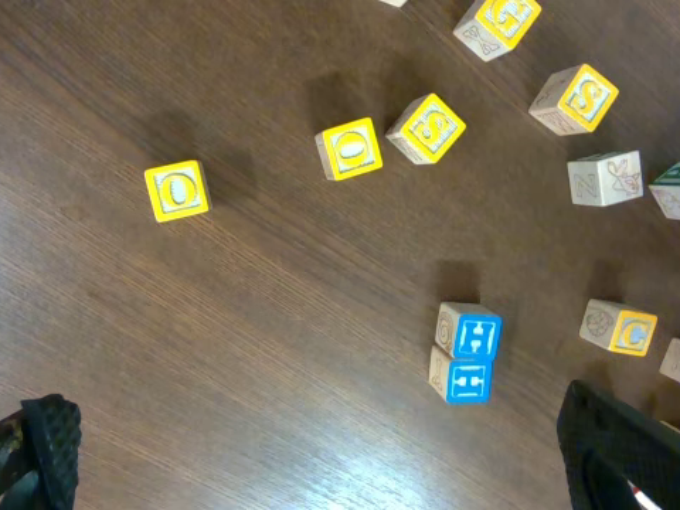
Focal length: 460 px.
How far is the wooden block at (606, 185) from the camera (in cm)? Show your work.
True span ≈ 3.2 cm
Opposite edges: (602, 155), (609, 204)
Apparent span = sqrt((609 - 602)^2 + (204 - 155)^2) = 49 px
Depth = focal length * true span / apparent span = 460 * 3.2 / 49 = 30.0 cm
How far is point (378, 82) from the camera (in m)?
0.295
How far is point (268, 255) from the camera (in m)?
0.305
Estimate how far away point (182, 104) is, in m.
0.283
